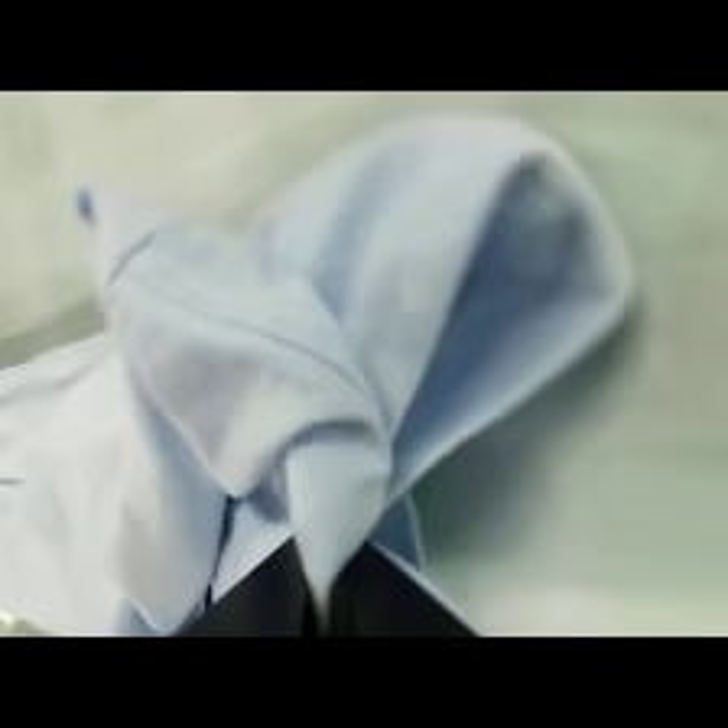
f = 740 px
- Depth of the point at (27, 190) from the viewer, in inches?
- 12.2 inches
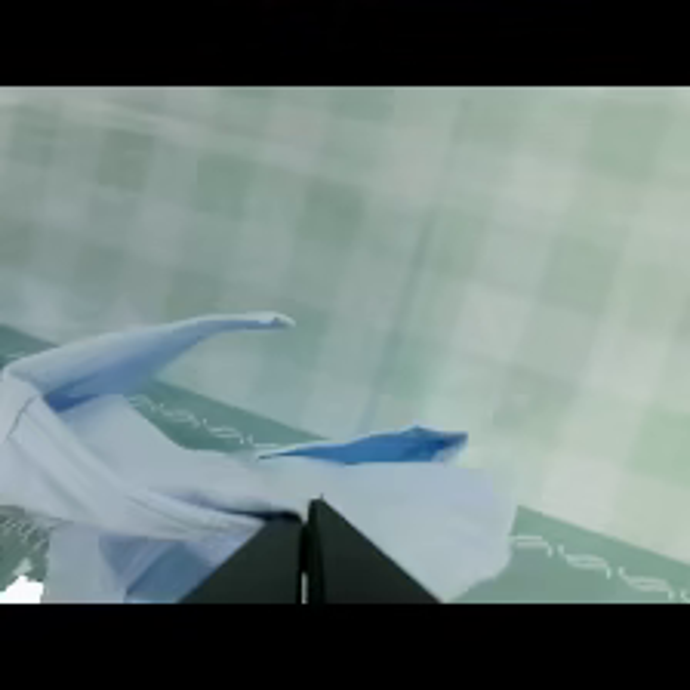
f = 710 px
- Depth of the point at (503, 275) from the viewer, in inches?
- 17.0 inches
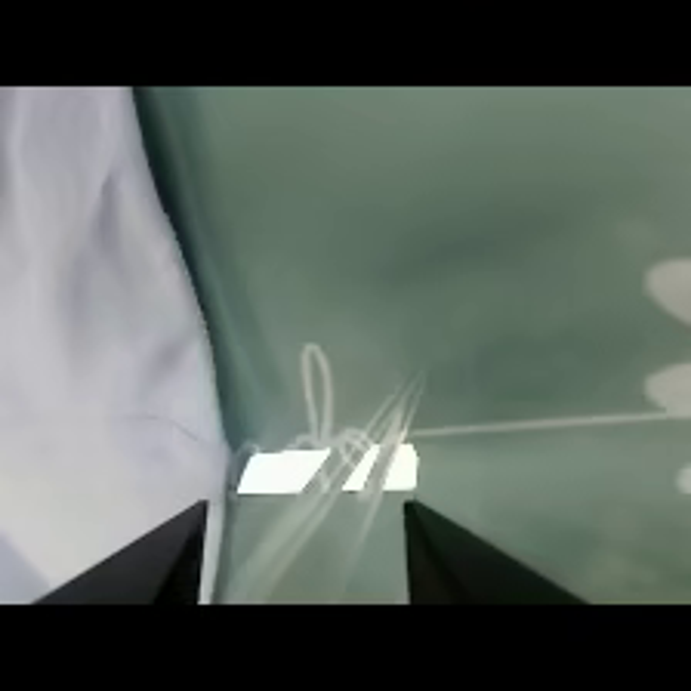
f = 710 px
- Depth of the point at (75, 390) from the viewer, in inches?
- 9.1 inches
